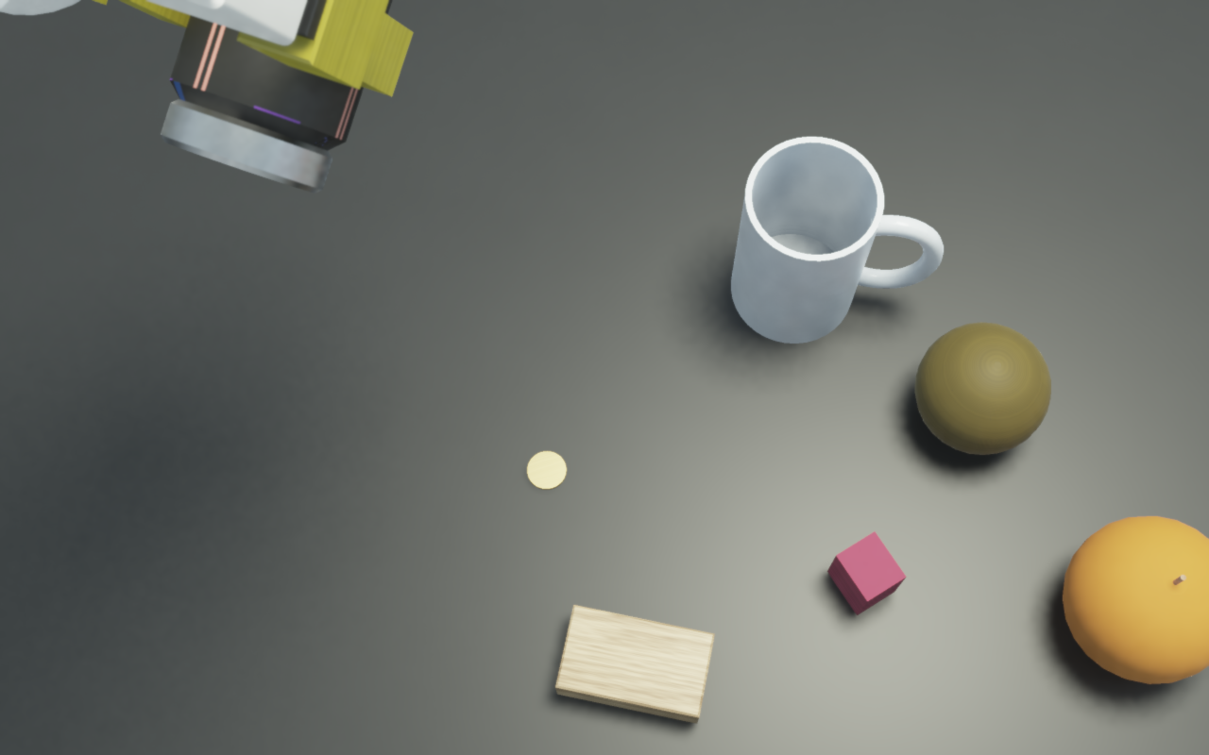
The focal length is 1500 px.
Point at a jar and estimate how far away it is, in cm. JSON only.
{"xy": [255, 109], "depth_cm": 47.9}
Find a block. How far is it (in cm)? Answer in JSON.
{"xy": [635, 663], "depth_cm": 72.1}
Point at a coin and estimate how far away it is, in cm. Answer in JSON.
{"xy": [546, 470], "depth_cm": 77.8}
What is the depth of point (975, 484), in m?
0.774
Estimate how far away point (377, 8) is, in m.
0.436
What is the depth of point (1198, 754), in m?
0.726
